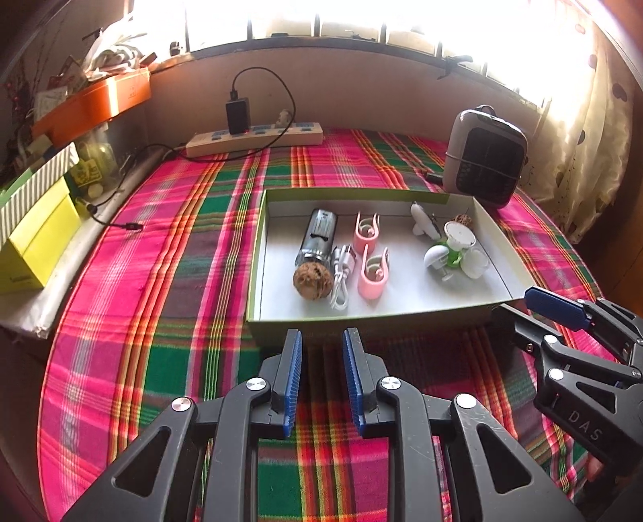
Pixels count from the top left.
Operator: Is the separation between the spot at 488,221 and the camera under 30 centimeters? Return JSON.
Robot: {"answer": true}
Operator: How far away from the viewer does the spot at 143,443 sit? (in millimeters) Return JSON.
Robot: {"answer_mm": 44}
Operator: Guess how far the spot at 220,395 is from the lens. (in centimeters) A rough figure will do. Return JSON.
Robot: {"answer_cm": 14}
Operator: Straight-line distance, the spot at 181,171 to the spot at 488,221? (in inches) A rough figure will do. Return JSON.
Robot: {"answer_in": 18}
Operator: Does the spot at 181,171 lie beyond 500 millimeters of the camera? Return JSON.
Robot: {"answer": false}
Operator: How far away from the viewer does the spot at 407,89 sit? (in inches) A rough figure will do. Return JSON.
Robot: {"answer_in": 16}
